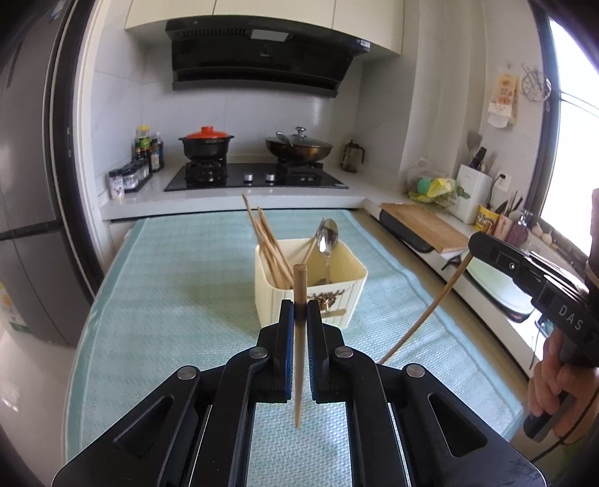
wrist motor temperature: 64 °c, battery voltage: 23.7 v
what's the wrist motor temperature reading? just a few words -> it's 64 °c
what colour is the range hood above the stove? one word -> black
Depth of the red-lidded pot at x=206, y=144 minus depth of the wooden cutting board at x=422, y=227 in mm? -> ~171 mm
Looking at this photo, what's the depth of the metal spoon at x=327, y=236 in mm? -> ~410 mm
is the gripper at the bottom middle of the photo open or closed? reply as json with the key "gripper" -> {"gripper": "closed"}
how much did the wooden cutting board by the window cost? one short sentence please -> i can't tell its price from a photo.
